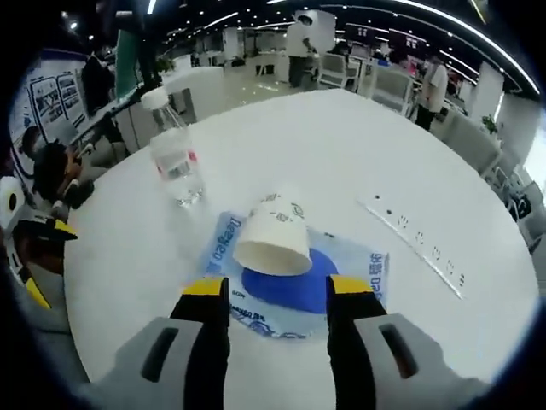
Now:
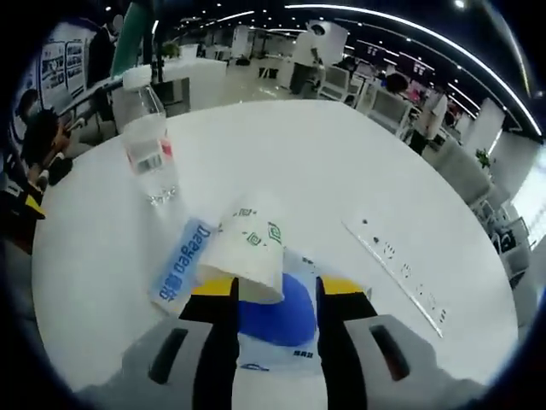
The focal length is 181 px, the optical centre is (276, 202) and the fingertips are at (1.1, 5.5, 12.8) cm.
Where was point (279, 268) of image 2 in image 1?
[305, 242]
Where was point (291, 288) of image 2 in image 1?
[316, 260]
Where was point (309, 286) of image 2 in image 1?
[332, 257]
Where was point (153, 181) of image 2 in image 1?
[181, 186]
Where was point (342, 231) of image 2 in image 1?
[357, 207]
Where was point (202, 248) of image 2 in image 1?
[236, 236]
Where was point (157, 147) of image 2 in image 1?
[184, 155]
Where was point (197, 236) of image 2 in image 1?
[230, 226]
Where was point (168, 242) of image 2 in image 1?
[203, 235]
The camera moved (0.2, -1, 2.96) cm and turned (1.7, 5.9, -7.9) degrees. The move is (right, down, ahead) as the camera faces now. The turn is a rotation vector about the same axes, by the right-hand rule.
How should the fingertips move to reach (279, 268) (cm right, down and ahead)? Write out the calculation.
Match in image 1: (305, 242)
Lens distortion: too large to triangulate
Depth ≈ 12.8 cm
Right of the camera ≈ 0.3 cm
Down from the camera ≈ 4.9 cm
From the fingertips = (right, down, depth) − fingertips = (0.3, 4.9, 12.8) − (1.1, 5.5, 12.8) = (-0.8, -0.6, 0.0) cm
Between the fingers? yes
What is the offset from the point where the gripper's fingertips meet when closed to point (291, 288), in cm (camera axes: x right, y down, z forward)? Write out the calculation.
Match in image 1: (316, 260)
Lens distortion: too large to triangulate
Depth ≈ 16.0 cm
Right of the camera ≈ 1.5 cm
Down from the camera ≈ 8.3 cm
From the fingertips = (right, down, depth) − fingertips = (1.5, 8.3, 16.0) − (1.1, 5.5, 12.8) = (0.4, 2.8, 3.2) cm
Between the fingers? no
